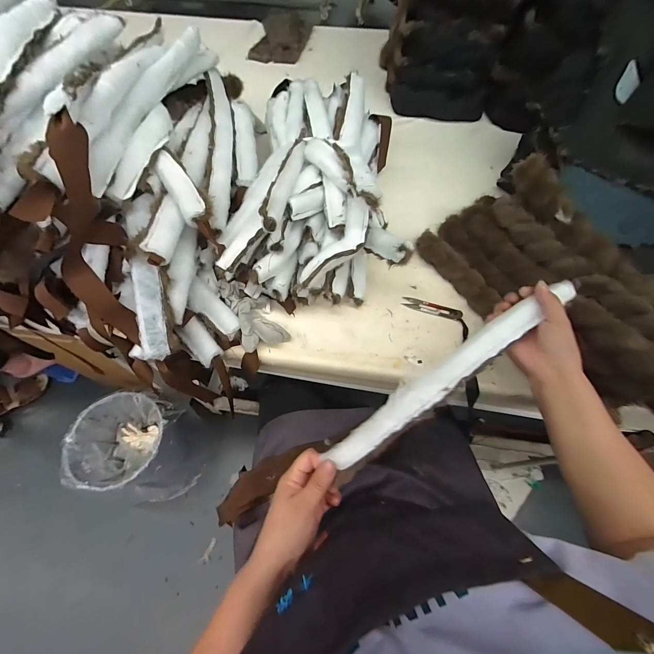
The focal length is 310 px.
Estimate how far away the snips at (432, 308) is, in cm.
51.8
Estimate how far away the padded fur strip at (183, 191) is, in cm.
42.8
